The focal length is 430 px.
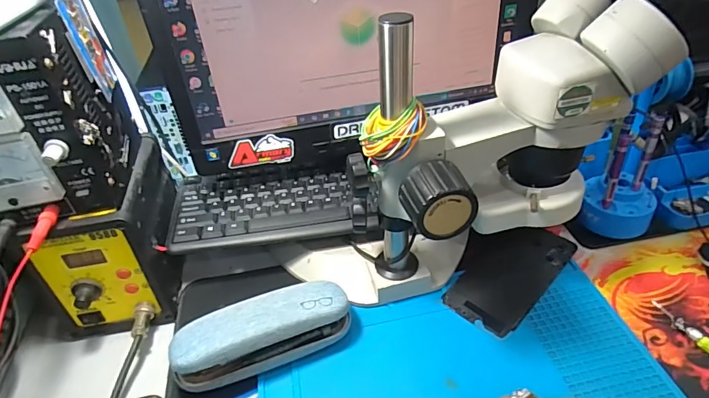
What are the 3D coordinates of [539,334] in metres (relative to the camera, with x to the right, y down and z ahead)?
(0.171, 0.125, 0.402)

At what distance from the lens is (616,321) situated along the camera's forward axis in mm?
408

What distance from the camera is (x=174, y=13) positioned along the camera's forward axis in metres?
0.383

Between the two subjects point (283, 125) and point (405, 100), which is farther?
point (283, 125)

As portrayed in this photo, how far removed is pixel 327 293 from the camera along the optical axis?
0.403m

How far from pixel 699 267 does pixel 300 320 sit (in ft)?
1.340

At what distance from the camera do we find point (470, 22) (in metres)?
0.440

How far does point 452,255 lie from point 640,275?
190 mm

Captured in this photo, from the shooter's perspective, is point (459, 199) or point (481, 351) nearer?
point (459, 199)

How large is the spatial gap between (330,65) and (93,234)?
0.262 metres

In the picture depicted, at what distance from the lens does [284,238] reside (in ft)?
1.474

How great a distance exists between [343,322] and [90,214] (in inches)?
9.47

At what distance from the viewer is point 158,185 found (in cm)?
46.2

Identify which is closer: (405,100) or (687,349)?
(405,100)

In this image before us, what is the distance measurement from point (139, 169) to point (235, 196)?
0.107 metres

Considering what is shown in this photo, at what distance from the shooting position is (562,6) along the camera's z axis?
1.131 feet

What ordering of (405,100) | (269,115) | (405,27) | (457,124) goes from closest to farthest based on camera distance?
(405,27)
(405,100)
(457,124)
(269,115)

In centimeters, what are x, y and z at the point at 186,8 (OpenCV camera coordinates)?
(-14.8, -16.8, 38.3)

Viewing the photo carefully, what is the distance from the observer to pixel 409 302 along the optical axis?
17.25 inches

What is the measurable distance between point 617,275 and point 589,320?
0.075m

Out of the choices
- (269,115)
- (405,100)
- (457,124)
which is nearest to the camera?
(405,100)

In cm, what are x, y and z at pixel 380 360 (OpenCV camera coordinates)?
(2.4, 14.5, 39.1)

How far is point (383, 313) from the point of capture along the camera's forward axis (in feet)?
1.405
